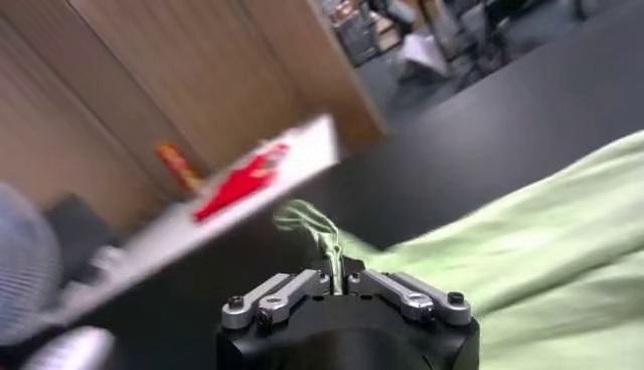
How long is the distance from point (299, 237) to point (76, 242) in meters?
1.006

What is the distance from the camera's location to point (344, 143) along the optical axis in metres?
1.227

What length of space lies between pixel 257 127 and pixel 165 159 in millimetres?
391

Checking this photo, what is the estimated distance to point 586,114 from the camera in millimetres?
348

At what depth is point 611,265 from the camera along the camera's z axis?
8.51 inches

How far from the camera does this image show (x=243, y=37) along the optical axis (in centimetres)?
127.9

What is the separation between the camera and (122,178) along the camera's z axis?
1.603 m

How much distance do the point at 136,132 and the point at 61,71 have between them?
381 mm

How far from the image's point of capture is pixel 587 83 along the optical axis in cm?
38.8

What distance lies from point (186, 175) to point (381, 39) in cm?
516.4

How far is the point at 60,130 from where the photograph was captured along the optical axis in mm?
1464

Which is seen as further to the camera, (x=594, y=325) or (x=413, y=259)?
(x=413, y=259)

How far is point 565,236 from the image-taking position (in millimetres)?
251

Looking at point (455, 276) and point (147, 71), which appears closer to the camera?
point (455, 276)

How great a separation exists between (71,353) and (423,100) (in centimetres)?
293.4

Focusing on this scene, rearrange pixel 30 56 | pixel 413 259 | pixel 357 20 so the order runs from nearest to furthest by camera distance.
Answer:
pixel 413 259
pixel 30 56
pixel 357 20

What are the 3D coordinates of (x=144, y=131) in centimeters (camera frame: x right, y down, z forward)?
(-78.7, -24.3, 145.3)

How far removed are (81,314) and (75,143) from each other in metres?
1.008

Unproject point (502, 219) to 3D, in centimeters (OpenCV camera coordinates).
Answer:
(16.3, 3.0, 29.8)

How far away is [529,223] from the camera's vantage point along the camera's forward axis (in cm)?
28.0

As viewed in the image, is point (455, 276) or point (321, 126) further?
point (321, 126)

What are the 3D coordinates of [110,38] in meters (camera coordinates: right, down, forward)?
(-0.749, -0.520, 1.155)

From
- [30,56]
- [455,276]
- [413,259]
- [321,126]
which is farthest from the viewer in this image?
[30,56]
